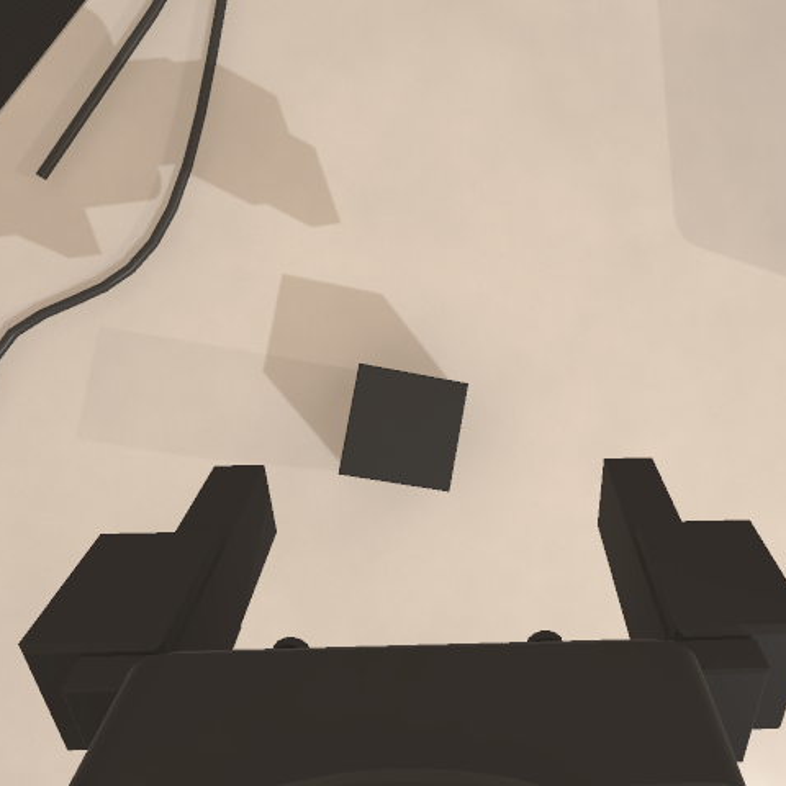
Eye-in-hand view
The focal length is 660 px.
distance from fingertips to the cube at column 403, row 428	5.6 cm.
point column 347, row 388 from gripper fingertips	9.5 cm.
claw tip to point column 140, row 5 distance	20.1 cm.
